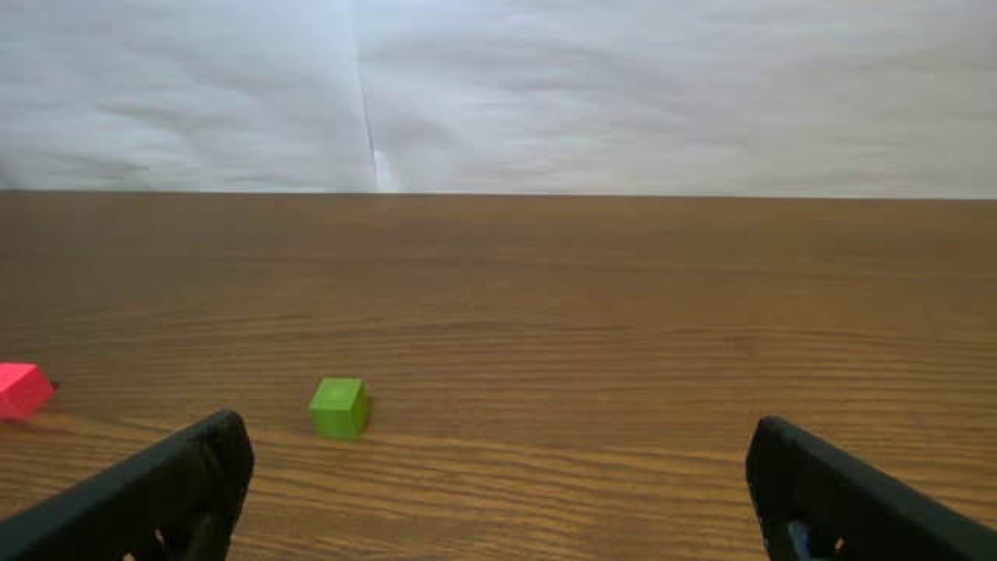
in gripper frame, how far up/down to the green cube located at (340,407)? down 5.4 inches
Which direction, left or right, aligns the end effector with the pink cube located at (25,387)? left
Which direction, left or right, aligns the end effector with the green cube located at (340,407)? left
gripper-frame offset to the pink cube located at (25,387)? left 12.8 inches, down 5.9 inches, forward 7.6 inches
